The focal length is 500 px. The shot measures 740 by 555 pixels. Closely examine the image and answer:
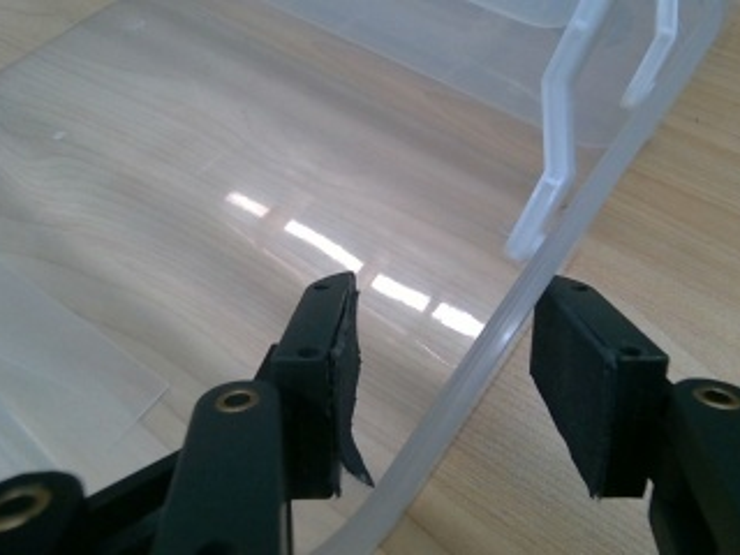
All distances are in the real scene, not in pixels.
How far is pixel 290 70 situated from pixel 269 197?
0.09 m

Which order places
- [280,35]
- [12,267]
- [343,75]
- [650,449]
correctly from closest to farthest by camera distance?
[650,449], [12,267], [343,75], [280,35]

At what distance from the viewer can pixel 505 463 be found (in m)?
0.16

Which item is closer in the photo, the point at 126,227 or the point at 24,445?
the point at 24,445

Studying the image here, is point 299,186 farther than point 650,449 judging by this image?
Yes

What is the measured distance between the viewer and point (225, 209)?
0.23 metres

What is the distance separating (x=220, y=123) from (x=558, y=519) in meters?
0.23

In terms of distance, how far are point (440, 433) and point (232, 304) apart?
0.310 feet

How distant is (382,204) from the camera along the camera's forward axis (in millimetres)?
221

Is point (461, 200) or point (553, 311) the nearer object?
point (553, 311)

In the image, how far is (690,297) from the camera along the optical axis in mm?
186

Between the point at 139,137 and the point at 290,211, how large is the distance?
0.09 meters

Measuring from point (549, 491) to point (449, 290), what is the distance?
7.9 centimetres

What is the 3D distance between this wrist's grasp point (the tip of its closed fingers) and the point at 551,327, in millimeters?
29

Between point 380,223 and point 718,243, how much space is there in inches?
5.51

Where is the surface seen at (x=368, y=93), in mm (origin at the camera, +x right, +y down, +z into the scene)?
(0, -94, 256)

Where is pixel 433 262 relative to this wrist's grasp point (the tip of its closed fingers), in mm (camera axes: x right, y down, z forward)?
(10, -15, 92)

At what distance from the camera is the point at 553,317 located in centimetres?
8.6

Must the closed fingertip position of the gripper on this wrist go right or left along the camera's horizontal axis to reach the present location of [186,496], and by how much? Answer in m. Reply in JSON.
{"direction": "left", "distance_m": 0.036}

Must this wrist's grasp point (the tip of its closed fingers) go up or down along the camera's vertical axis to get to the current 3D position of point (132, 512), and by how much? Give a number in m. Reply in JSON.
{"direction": "down", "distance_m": 0.020}

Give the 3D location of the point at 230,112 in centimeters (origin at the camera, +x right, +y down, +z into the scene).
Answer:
(-7.0, -8.3, 25.7)

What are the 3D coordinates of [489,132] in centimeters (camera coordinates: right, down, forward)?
(5.7, -6.9, 23.6)

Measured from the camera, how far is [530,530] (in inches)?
6.01

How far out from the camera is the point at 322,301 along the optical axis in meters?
0.09

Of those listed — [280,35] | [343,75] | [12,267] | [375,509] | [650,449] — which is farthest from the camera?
[280,35]

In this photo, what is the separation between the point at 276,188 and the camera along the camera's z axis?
0.23 metres

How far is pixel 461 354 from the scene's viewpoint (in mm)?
183
